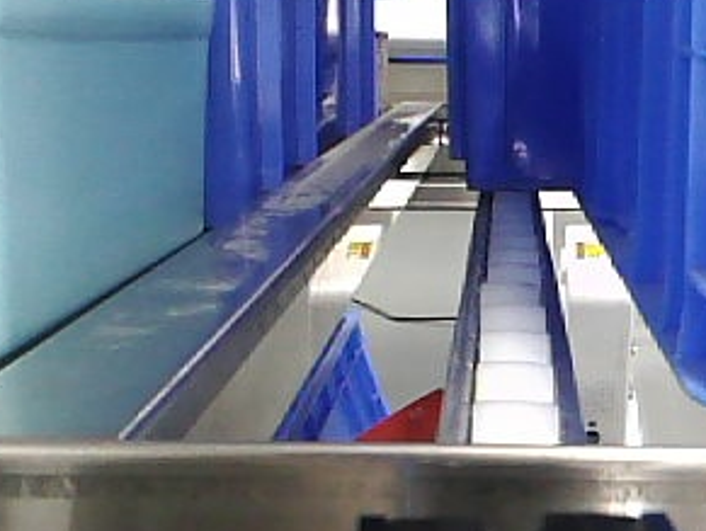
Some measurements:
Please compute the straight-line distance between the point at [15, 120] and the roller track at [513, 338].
177 mm

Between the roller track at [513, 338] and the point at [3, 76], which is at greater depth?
the roller track at [513, 338]

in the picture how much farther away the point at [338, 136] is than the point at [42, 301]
427 mm

